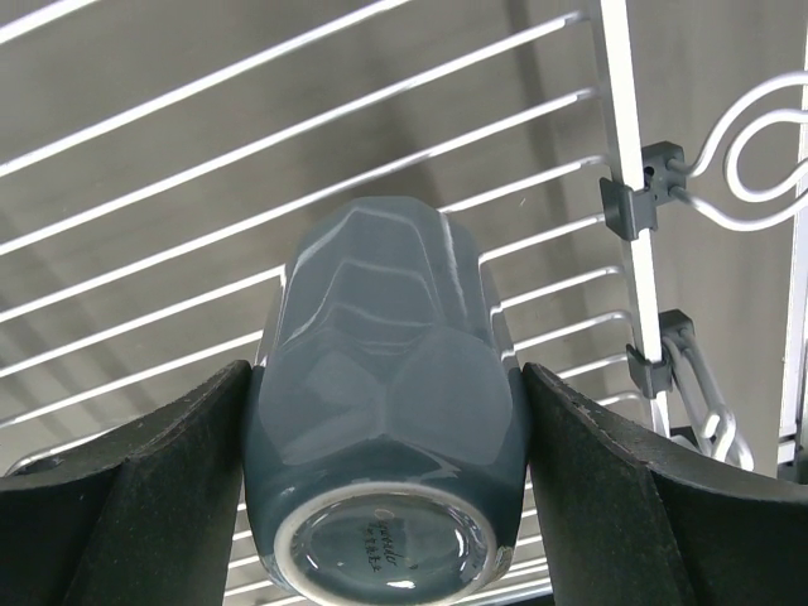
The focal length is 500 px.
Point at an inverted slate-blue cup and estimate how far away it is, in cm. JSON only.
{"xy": [379, 366], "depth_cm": 11.3}
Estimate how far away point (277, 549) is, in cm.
10.4
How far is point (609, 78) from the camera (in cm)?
14.1
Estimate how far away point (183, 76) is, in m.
0.195
